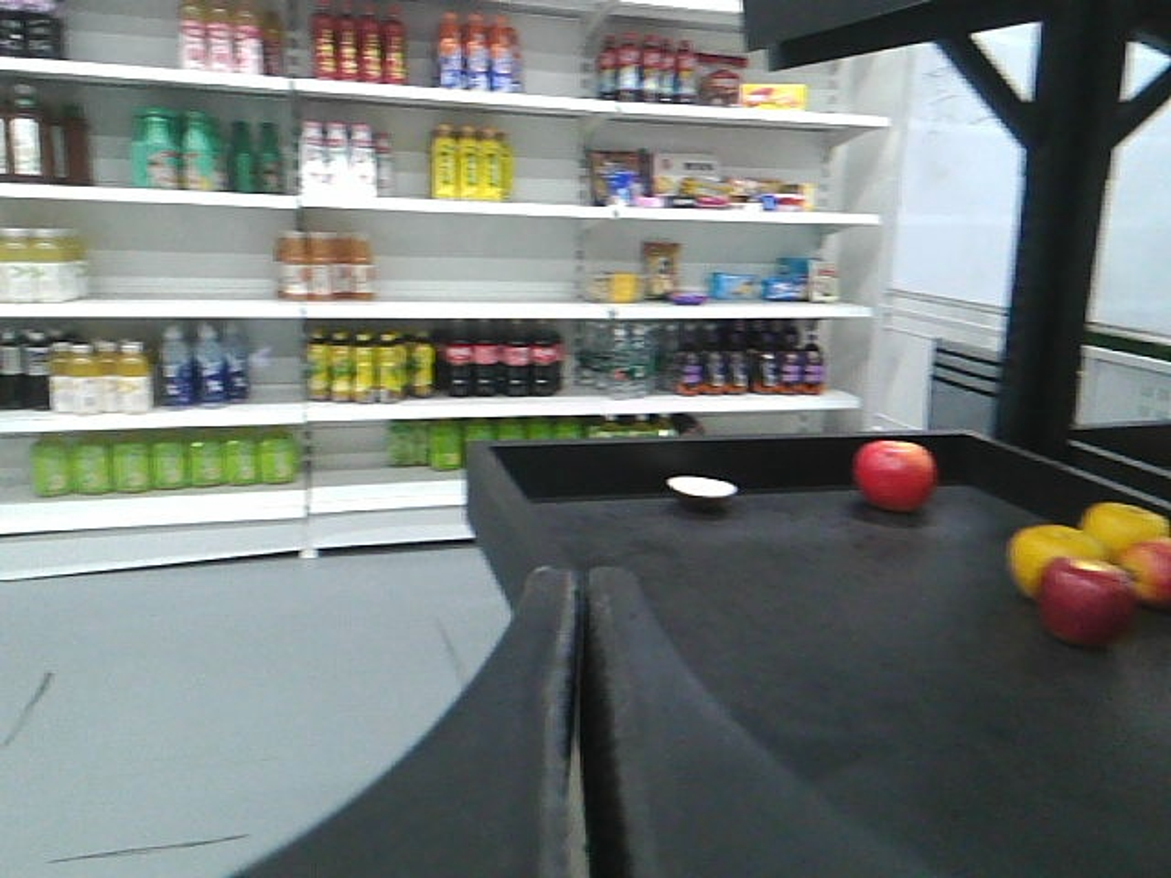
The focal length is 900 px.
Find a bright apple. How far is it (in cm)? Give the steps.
Location: (897, 474)
Edges: (894, 441), (894, 509)
Size in the image = 509 - 441 = 68 px
Actual size ≈ 8.3 cm
Distance = focal length * actual size / size in the image = 900 * 8.3 / 68 = 109.9 cm
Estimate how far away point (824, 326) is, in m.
3.176
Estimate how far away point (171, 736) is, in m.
1.716
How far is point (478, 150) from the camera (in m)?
2.555
